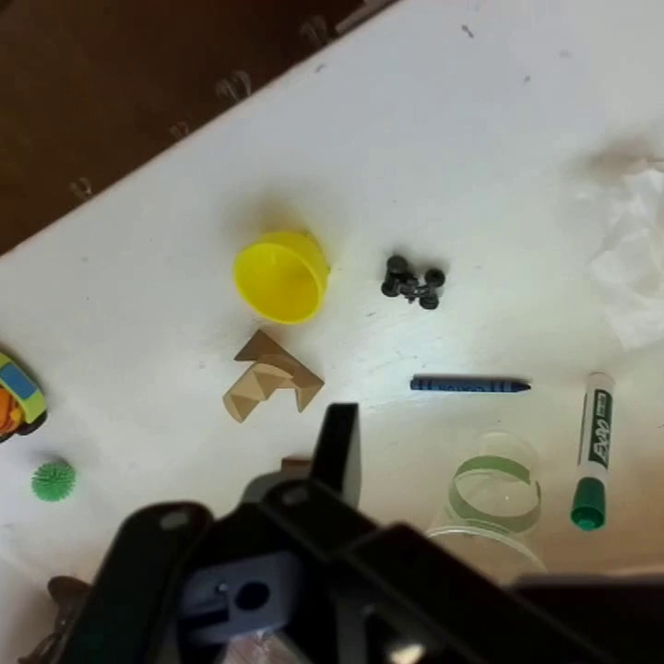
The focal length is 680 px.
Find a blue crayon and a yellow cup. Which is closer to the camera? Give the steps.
Blue crayon: at (423, 384), depth: about 49.4 cm
Yellow cup: at (279, 266), depth: about 43.5 cm
Depths: 43.5 < 49.4
Closer: yellow cup
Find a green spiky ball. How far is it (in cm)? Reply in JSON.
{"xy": [54, 478], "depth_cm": 65.9}
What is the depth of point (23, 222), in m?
1.710
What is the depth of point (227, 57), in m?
1.312
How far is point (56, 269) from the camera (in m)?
0.522
